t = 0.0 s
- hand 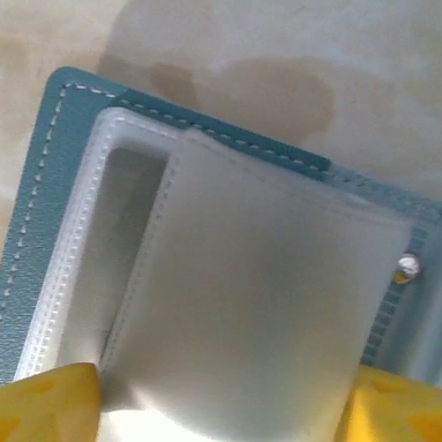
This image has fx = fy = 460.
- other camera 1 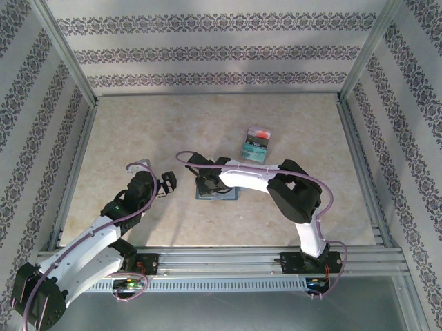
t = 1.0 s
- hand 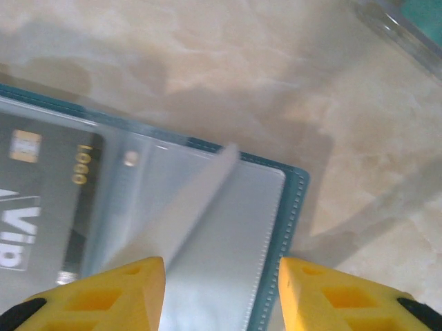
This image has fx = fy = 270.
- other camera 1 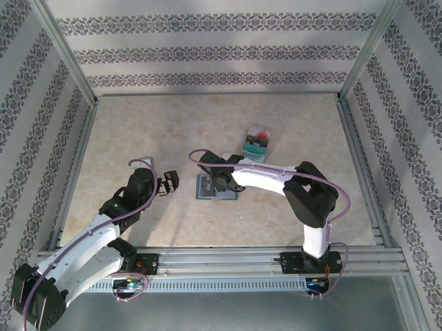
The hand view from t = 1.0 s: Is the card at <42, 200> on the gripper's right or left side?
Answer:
left
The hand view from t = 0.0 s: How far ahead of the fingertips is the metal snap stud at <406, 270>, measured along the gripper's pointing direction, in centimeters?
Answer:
1.2
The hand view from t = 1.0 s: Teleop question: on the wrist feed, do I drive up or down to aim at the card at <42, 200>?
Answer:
up
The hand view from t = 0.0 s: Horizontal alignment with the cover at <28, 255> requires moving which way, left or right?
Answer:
left
